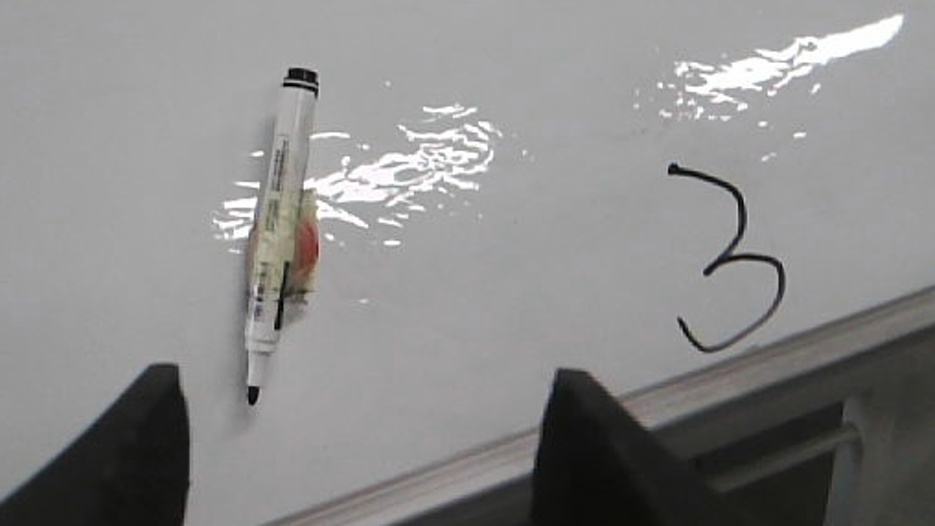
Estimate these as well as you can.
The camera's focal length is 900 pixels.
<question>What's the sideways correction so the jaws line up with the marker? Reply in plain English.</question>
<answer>Taken left-right from the claw, the marker is located 3.3 cm to the left.</answer>
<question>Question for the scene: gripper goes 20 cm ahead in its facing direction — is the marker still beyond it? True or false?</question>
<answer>True.</answer>
